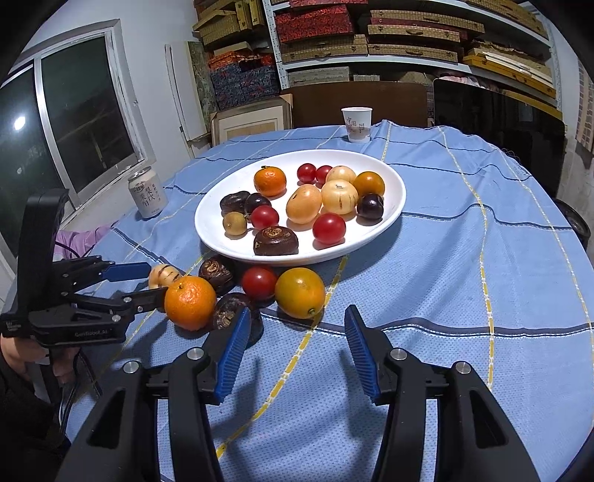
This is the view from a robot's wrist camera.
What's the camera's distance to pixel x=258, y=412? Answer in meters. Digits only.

0.118

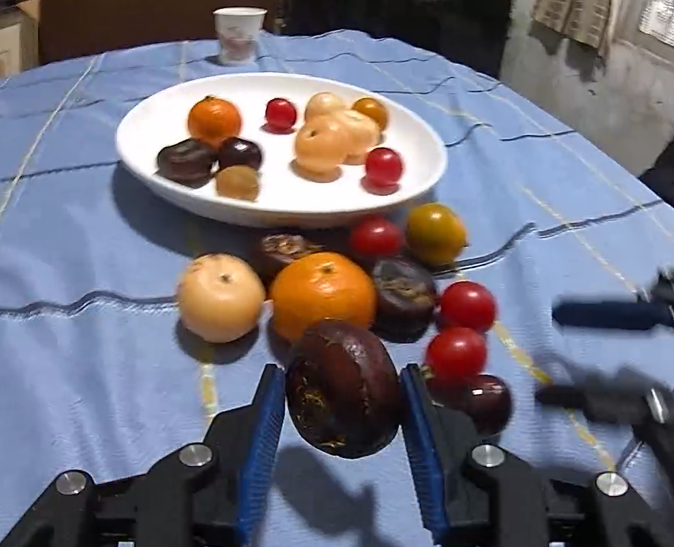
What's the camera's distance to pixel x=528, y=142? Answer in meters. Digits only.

0.455

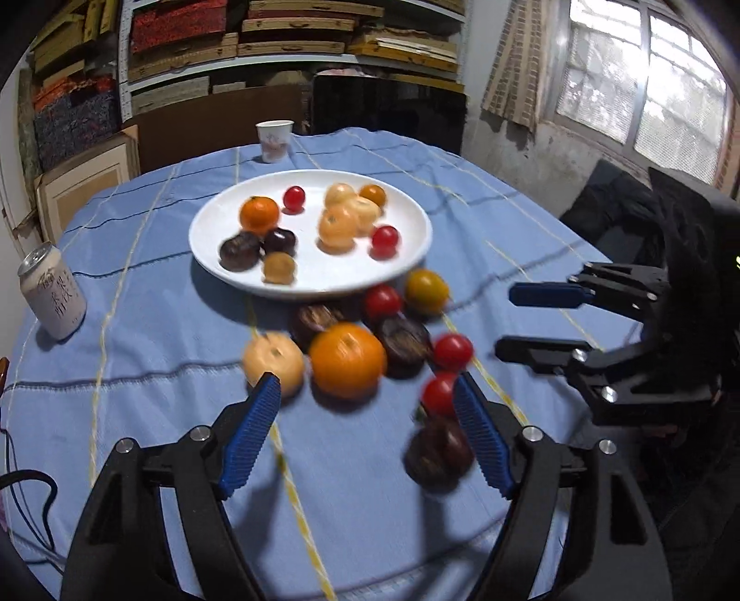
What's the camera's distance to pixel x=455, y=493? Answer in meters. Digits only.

0.136

